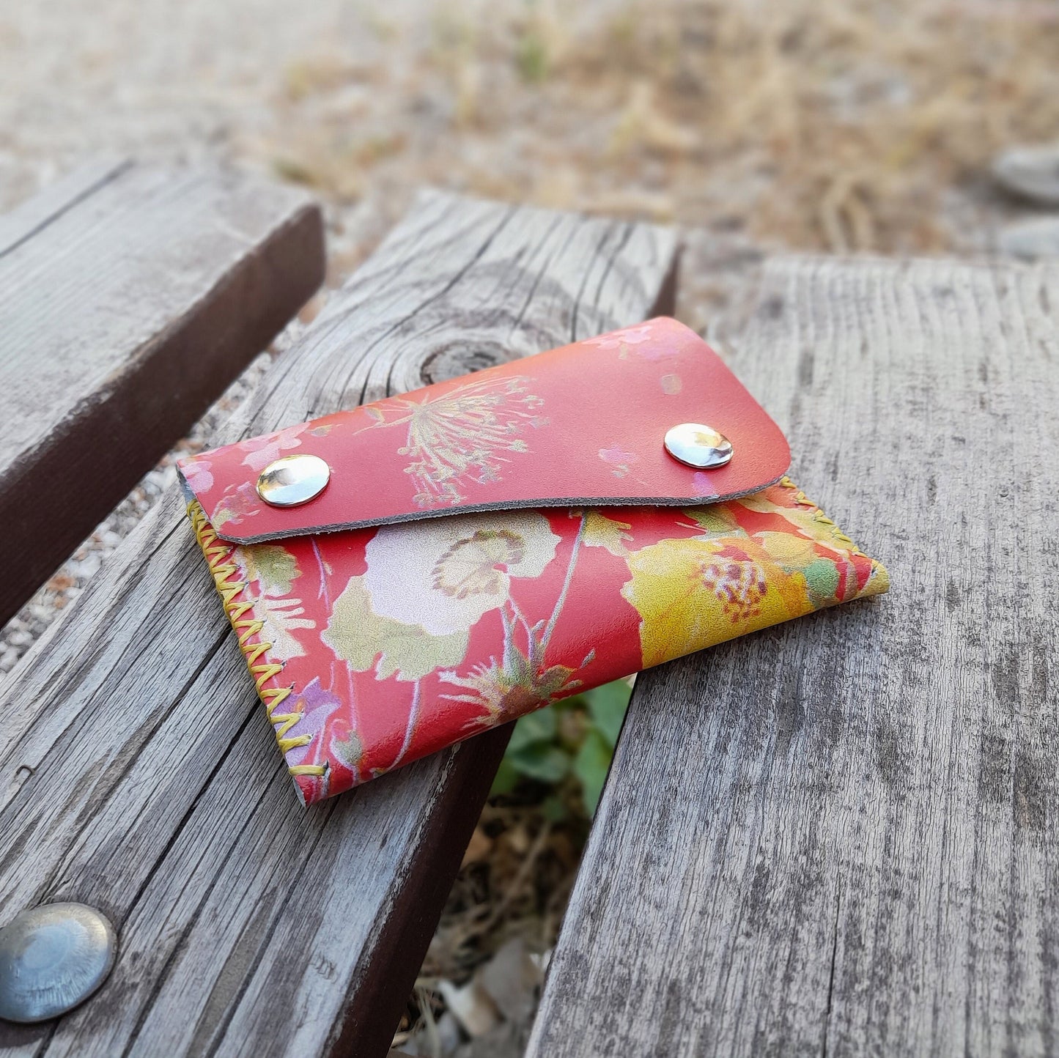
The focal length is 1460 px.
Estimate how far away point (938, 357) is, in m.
0.33
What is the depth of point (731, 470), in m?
0.27
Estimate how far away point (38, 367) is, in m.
0.32
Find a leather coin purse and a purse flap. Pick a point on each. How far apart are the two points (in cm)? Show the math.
Leather coin purse: pixel (507, 546), depth ≈ 26.1 cm
Purse flap: pixel (508, 441), depth ≈ 27.2 cm
Offset in the image plane ≈ 2.0 cm
Depth offset = 27.2 - 26.1 = 1.1 cm
Straight-line distance = √(offset in the image plane² + depth offset²) = √(2.0² + 1.1²) = 2.3 cm
